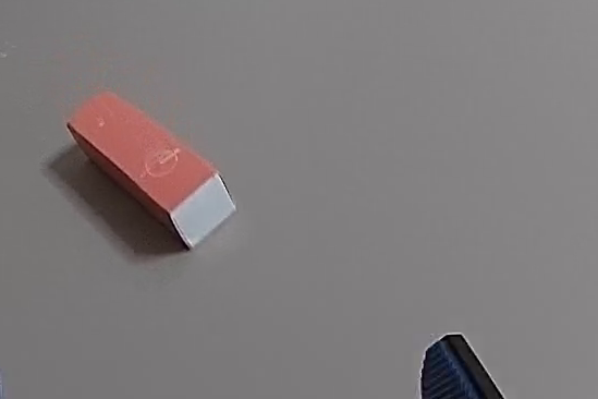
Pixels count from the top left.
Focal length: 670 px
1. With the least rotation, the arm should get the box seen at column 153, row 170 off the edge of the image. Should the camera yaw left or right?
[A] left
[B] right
B
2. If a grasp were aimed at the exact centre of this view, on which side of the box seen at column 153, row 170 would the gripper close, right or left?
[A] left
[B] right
B
